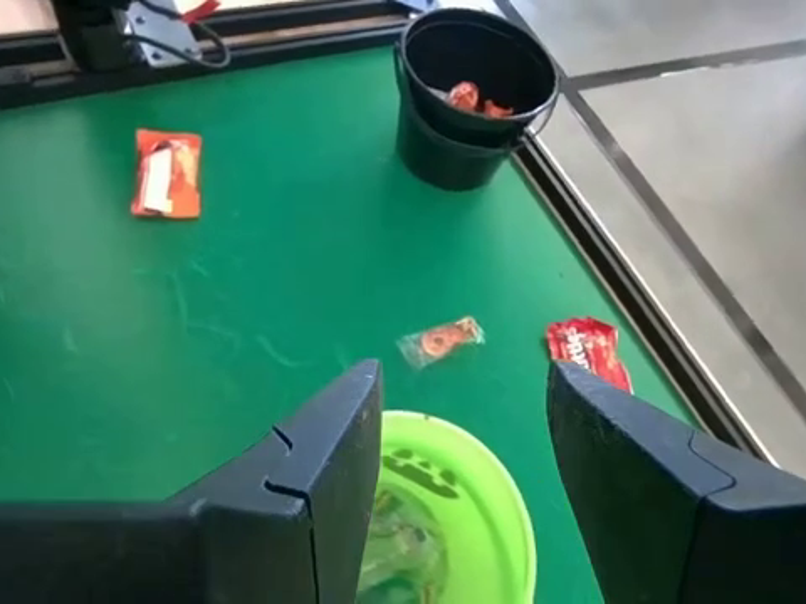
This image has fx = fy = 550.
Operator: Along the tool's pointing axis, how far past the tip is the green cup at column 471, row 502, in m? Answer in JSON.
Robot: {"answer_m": 0.173}
